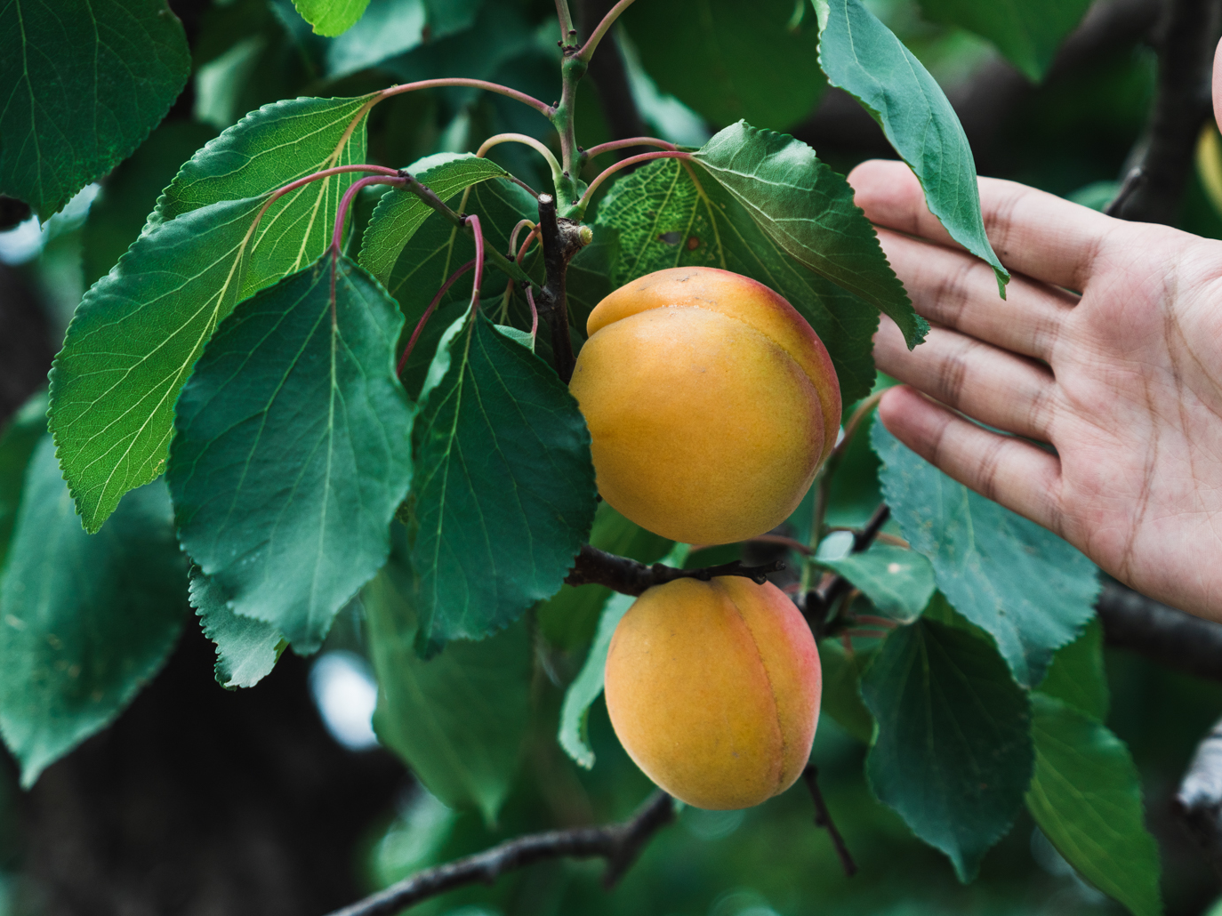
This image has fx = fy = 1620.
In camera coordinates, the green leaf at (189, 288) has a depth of 298mm.
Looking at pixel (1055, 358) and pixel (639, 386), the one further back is pixel (1055, 358).
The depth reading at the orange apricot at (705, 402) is 303mm.
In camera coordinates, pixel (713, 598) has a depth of 333mm.
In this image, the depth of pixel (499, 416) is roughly 290mm.
